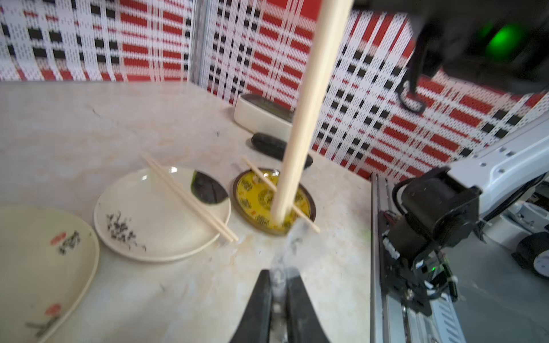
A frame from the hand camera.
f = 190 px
Q1. Should the end effector go left or right so it's aligned with the yellow plate @ (x=252, y=189)?
1: left
2: right
A1. 1

Q2. Is the yellow plate @ (x=252, y=189) still farther away than 6 in along the line the tool tip is pointing?
1: Yes
2: No
A2. 1

Q3. In this wrist-cam shot, is the white plate @ (x=133, y=207) on the left or the right side of the fingers?
1: left
2: right
A3. 1

Q4. Range to the white plate @ (x=133, y=207)?
1: 9.5 in
2: 5.1 in
A4. 1

